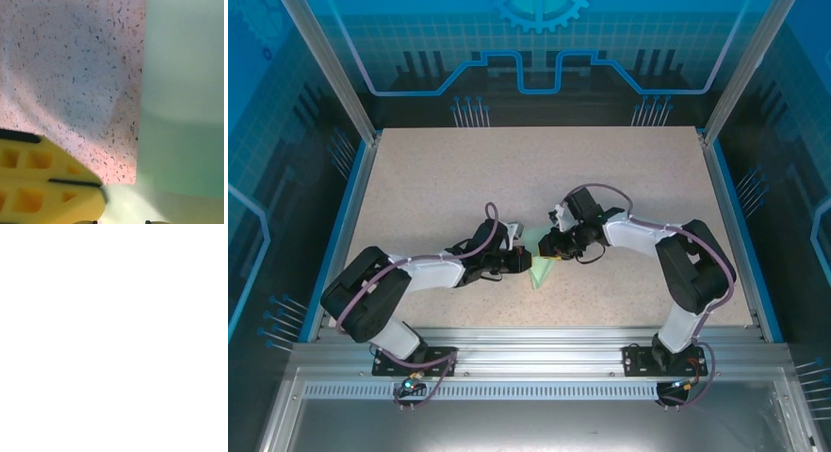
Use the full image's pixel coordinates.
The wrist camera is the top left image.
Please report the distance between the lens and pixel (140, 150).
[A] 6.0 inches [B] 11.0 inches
A
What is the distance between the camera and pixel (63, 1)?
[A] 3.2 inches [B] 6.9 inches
B
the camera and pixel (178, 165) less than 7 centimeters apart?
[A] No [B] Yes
A
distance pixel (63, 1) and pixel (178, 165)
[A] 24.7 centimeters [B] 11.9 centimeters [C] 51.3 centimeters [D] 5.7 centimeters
B
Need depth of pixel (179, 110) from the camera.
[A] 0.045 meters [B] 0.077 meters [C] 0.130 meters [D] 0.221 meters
C
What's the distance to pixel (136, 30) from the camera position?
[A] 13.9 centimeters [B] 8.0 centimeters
A
